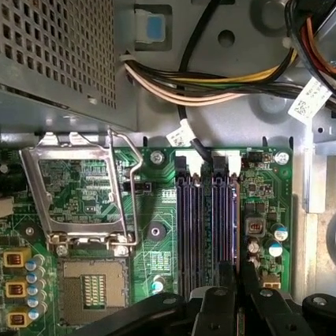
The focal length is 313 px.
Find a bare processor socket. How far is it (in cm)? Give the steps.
Location: (92, 289)
Edge pixels: (60, 292), (127, 292)
Span in the image = 127 - 60 = 67 px
Real span ~ 4.1 cm
Depth = focal length * real span / span in the image = 313 * 4.1 / 67 = 19.2 cm
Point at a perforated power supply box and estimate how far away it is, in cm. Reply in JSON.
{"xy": [34, 48], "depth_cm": 7.9}
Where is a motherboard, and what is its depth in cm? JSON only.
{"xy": [266, 191], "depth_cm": 18.3}
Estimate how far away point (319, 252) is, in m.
0.20
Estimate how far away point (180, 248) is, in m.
0.17
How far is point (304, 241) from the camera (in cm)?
19.8
